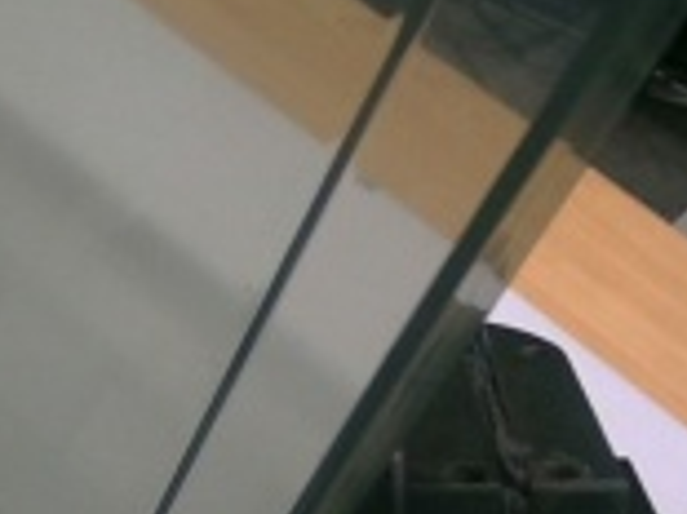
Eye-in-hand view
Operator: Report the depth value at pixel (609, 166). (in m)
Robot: 1.518 m
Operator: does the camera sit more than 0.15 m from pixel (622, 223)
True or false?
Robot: true
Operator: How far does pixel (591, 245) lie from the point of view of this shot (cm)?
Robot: 31.0 cm
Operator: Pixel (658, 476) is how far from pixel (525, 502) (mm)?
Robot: 161 mm
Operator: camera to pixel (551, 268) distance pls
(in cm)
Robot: 29.7 cm
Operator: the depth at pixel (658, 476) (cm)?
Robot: 22.4 cm
